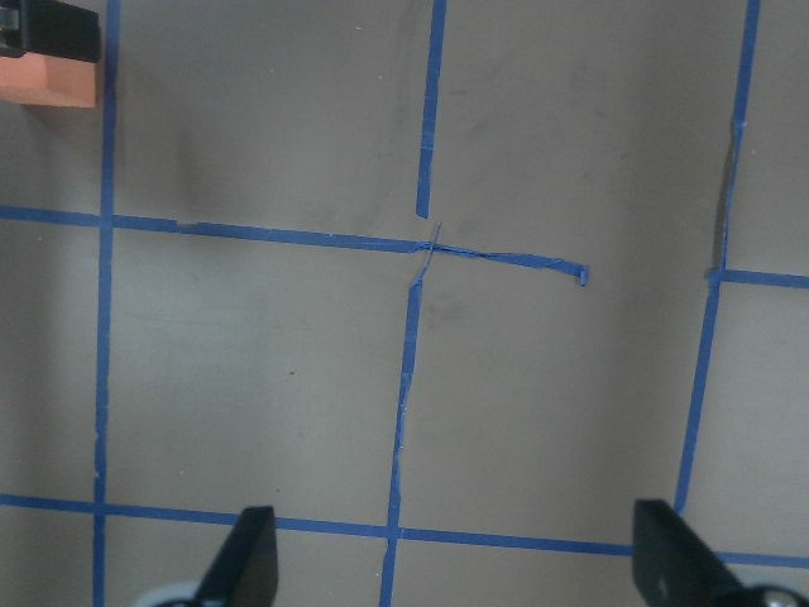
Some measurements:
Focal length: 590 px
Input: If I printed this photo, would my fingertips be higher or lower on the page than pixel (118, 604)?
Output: The fingertips are higher in the photo.
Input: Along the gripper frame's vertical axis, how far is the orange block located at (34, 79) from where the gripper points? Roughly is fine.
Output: Move the gripper 18 cm up.
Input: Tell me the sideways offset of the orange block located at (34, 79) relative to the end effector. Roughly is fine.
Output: Maybe 26 cm to the left.
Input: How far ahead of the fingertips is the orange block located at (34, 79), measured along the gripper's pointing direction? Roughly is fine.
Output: 24 cm.
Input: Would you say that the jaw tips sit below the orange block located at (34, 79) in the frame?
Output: Yes.
